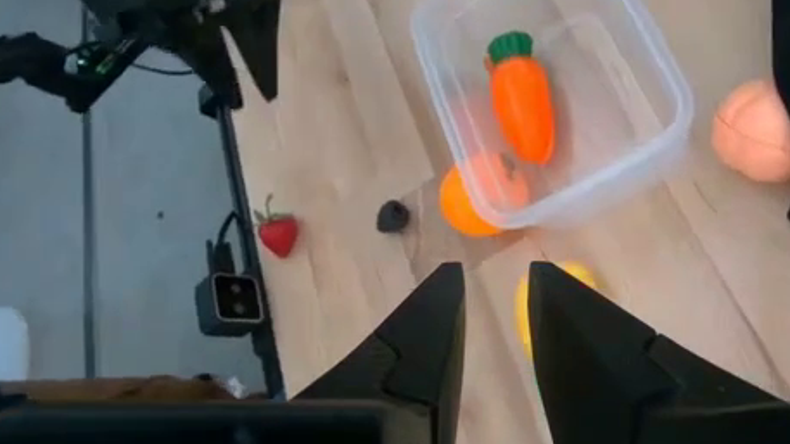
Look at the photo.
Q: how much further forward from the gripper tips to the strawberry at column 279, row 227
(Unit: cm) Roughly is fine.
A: 34 cm in the pointing direction.
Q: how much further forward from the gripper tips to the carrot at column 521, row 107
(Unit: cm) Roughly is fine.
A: 26 cm in the pointing direction.
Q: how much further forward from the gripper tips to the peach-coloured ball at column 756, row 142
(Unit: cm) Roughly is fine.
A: 17 cm in the pointing direction.
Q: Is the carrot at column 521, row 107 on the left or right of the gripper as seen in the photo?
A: I'm going with right.
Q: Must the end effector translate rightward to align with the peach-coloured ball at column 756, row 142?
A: yep
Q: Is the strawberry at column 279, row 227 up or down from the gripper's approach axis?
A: It's down.
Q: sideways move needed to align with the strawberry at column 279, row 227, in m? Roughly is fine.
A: My estimate is 0.16 m to the left.
